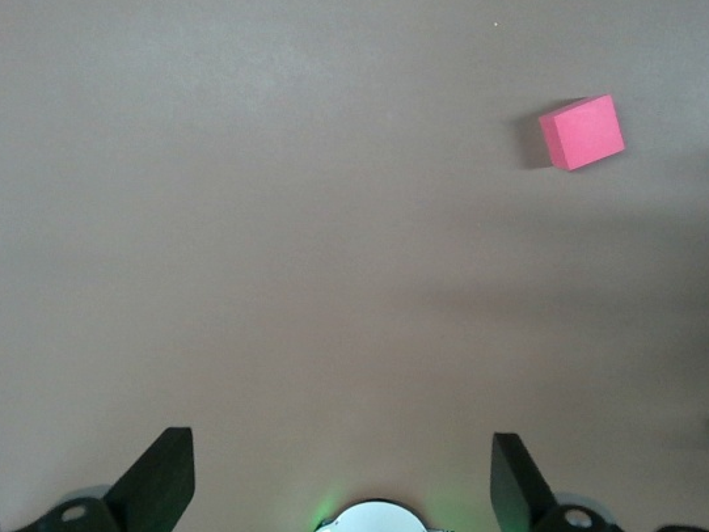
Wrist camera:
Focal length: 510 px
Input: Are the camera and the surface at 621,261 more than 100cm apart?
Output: No.
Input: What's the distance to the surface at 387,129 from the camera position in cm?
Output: 58.8cm.
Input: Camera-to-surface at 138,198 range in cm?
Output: 64.1cm.
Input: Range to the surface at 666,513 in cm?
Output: 68.2cm.
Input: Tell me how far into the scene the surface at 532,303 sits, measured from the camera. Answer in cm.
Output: 62.4cm.
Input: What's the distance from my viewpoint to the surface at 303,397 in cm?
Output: 69.2cm.
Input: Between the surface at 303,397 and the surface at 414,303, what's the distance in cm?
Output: 20.3cm.
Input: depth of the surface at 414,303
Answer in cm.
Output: 64.0cm.
